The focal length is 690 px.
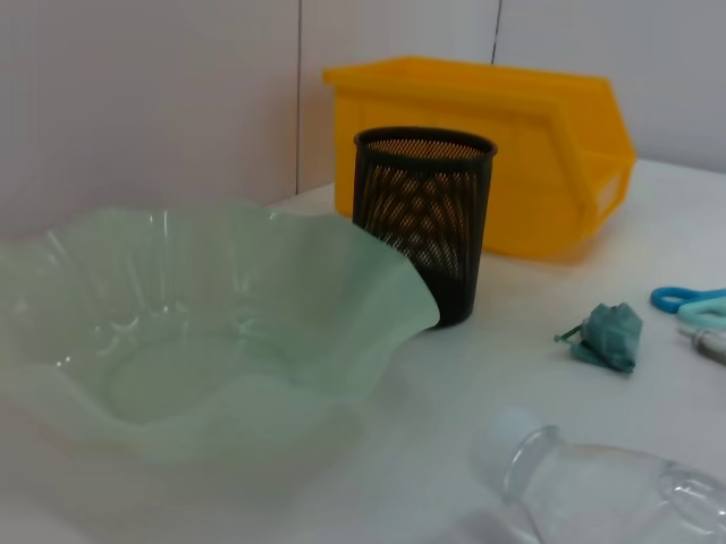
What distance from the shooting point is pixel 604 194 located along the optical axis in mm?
491

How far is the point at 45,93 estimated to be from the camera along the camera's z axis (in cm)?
39.8

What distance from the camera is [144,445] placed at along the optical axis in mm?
284

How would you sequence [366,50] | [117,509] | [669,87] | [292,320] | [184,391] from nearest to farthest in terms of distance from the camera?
[117,509], [184,391], [292,320], [366,50], [669,87]

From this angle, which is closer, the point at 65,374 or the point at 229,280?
the point at 65,374

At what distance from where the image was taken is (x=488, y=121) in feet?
1.554

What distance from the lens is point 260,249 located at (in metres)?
0.402

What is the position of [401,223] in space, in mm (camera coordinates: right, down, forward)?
(25, -28, 378)

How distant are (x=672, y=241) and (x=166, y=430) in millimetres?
440

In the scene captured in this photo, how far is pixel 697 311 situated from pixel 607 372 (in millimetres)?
107

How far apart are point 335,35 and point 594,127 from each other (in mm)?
233

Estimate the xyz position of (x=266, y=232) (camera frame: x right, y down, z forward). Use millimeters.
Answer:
(-53, -25, 405)

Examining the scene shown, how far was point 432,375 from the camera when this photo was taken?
0.356 meters

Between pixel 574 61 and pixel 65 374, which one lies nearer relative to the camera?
pixel 65 374

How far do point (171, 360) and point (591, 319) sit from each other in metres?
0.223

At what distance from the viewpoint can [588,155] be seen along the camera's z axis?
1.849 feet

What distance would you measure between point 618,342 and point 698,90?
0.543 metres

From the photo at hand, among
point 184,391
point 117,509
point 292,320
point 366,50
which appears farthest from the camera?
point 366,50

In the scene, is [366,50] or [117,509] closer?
[117,509]

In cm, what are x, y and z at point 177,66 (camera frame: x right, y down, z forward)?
(-12.0, -14.2, 47.1)

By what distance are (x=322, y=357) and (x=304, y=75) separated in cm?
31.9

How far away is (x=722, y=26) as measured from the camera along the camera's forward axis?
752 millimetres

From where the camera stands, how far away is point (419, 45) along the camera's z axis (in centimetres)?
73.2
